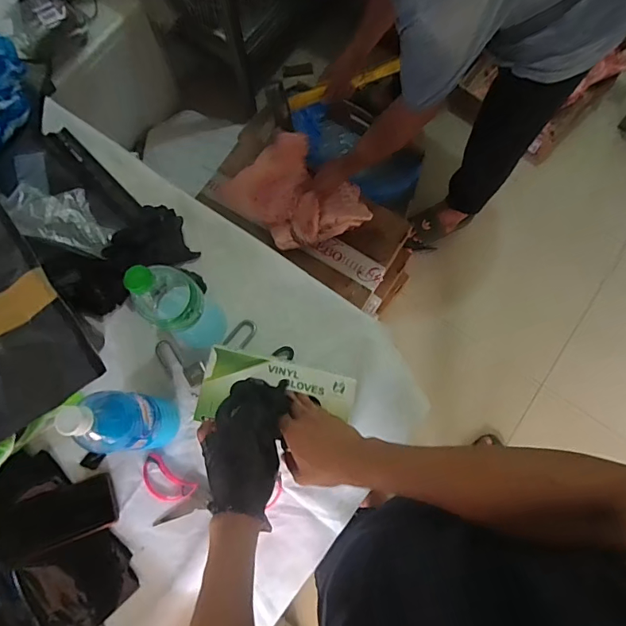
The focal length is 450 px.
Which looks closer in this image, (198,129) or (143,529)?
(143,529)

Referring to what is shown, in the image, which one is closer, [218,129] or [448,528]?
[448,528]

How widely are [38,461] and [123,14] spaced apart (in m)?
1.248

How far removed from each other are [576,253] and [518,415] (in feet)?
2.025

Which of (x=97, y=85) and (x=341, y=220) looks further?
(x=97, y=85)

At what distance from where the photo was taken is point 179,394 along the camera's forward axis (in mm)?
727

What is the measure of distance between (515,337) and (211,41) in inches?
54.64

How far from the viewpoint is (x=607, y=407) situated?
1.422 metres

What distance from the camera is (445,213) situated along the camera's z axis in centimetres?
147.4

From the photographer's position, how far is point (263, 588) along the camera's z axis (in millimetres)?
662

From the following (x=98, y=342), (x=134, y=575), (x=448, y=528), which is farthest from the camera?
(x=98, y=342)

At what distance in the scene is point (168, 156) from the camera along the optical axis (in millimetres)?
1567

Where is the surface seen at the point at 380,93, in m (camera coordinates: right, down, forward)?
(0.237, -0.767, 1.565)

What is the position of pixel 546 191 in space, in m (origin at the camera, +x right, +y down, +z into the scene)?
(0.854, -0.444, 1.642)

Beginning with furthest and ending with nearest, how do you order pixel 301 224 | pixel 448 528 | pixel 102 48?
pixel 102 48
pixel 301 224
pixel 448 528

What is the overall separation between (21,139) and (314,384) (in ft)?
2.329

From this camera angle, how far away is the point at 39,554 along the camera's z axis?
685 mm

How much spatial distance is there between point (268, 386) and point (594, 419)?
1.260 meters

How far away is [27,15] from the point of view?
1092mm

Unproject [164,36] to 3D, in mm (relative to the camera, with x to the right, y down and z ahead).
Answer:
(-476, -882, 1432)

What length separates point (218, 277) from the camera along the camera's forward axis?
30.17 inches

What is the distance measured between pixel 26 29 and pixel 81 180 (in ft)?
1.930

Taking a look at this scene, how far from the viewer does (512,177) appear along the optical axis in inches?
64.35
